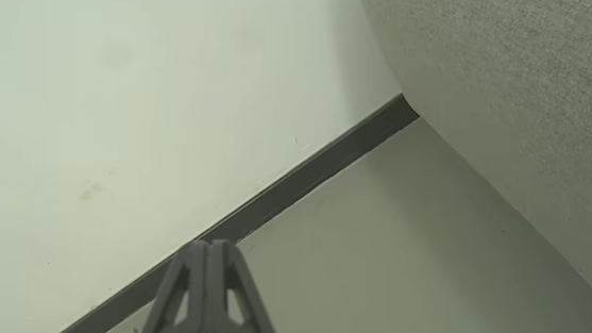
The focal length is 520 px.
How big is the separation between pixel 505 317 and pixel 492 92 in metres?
0.257

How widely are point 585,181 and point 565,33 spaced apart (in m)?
0.073

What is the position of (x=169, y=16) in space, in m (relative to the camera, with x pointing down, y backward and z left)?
(-0.149, -0.534, 0.128)

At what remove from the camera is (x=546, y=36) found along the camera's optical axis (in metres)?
0.263

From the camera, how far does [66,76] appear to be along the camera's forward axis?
533 millimetres

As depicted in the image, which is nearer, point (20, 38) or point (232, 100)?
point (20, 38)

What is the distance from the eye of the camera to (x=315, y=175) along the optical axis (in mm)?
695

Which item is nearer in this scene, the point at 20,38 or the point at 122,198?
the point at 20,38

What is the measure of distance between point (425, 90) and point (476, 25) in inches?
5.93

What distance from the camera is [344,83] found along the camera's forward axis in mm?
638

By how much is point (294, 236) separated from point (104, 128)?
0.900ft

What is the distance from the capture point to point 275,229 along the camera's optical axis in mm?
706

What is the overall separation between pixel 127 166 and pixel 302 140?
21.8cm

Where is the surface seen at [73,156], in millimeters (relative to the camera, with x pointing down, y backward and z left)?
(-13, -585, 257)

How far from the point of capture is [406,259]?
22.89 inches

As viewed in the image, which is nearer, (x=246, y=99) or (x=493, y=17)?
(x=493, y=17)

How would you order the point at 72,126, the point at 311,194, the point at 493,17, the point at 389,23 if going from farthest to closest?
1. the point at 311,194
2. the point at 72,126
3. the point at 389,23
4. the point at 493,17

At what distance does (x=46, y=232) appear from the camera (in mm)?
629

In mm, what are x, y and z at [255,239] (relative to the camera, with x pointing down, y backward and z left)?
(101, -712, 56)

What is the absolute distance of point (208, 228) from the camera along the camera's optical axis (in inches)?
27.55

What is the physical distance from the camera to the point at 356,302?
1.895 feet

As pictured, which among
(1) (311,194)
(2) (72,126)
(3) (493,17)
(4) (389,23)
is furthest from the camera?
(1) (311,194)

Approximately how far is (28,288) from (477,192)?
58.9 cm
